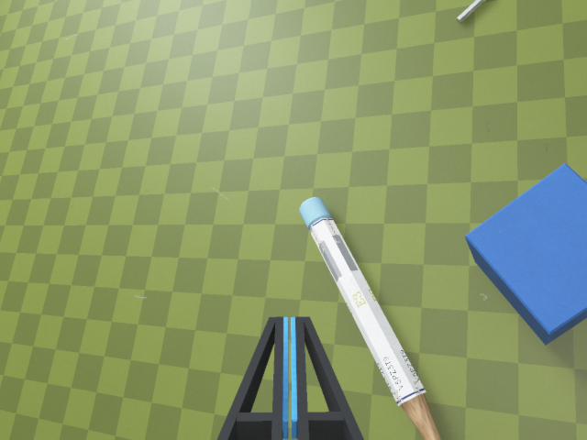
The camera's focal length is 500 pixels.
> How much more depth does the spot at pixel (x=384, y=420) have than the block at pixel (x=539, y=253)?
[A] 7 centimeters [B] 3 centimeters [C] 2 centimeters [D] 1 centimeter
B
> Work out which of the spot at pixel (x=196, y=132) and the pencil at pixel (x=370, y=318) is closer to the camera.
[A] the spot at pixel (x=196, y=132) [B] the pencil at pixel (x=370, y=318)
B
> What distance is the spot at pixel (x=211, y=66) from the camera at?
[A] 40 centimeters [B] 25 centimeters [C] 62 centimeters
B
> What is the Euclidean distance between the pencil at pixel (x=370, y=318) and the block at pixel (x=539, y=253)?
[A] 6 centimeters [B] 3 centimeters
A
> Which is nearer to the camera, would you say: the spot at pixel (x=359, y=377) or the spot at pixel (x=49, y=76)?
[A] the spot at pixel (x=359, y=377) [B] the spot at pixel (x=49, y=76)
A
